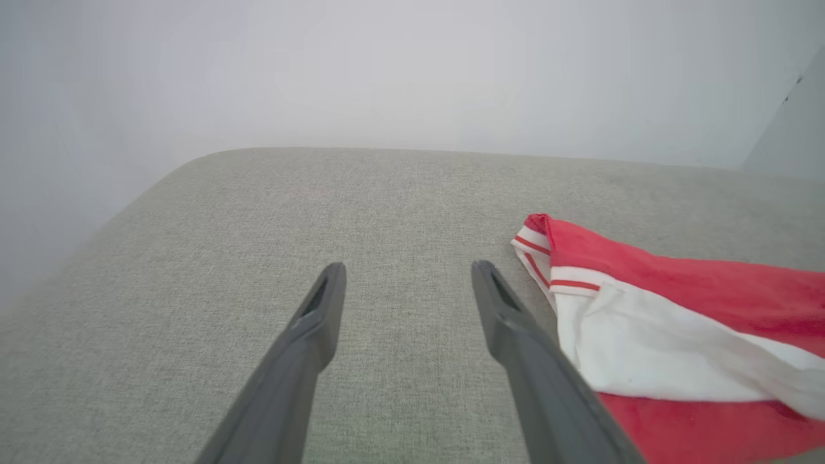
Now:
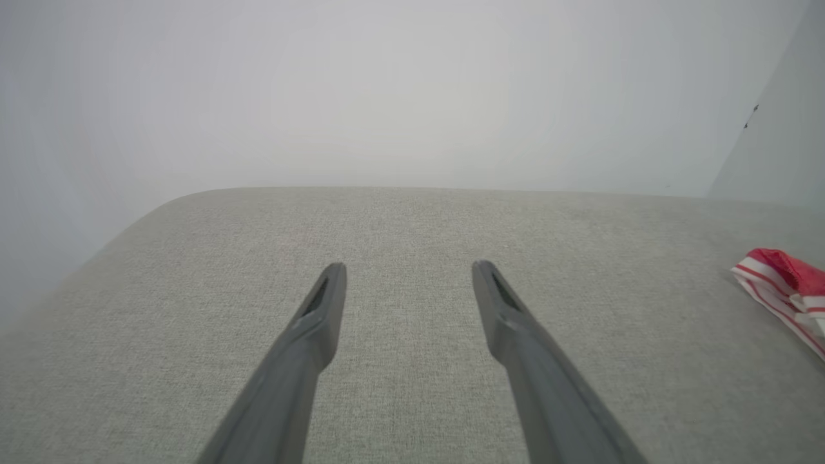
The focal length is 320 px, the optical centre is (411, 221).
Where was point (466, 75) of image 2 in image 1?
[498, 33]
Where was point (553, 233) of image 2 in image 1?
[589, 197]
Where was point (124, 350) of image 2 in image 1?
[168, 294]
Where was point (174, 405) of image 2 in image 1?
[222, 345]
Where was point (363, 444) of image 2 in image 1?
[411, 385]
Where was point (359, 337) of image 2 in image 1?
[400, 287]
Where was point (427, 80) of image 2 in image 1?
[456, 38]
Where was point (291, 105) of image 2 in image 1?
[314, 62]
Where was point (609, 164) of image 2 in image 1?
[640, 133]
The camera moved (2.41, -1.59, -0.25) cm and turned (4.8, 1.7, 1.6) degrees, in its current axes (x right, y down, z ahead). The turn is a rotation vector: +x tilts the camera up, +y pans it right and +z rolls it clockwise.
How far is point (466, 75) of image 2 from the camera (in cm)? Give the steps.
Same point in image 1: (498, 33)
Lens distortion: small
With the camera's turn undone = (498, 33) rotated by (-4.8, -1.7, -1.6) degrees = (480, 67)
Parallax in x = 480 − 466 = 14 px
Pixels from centre = 480 − 411 = 69 px
Depth = (focal length × move right − pixels from centre × move ahead) ÷ parallax = (320 × 2.41 − 69 × (-0.25)) ÷ 14 = (771.2 − (-17.25)) ÷ 14 = 788.45 ÷ 14 = 56.3 cm
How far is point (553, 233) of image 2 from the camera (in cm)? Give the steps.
Same point in image 1: (589, 197)
Lens distortion: small
With the camera's turn undone = (589, 197) rotated by (-4.8, -1.7, -1.6) degrees = (576, 219)
Parallax in x = 576 − 553 = 23 px
Pixels from centre = 576 − 411 = 165 px
Depth = (focal length × move right − pixels from centre × move ahead) ÷ parallax = (320 × 2.41 − 165 × (-0.25)) ÷ 23 = (771.2 − (-41.25)) ÷ 23 = 812.45 ÷ 23 = 35.3 cm
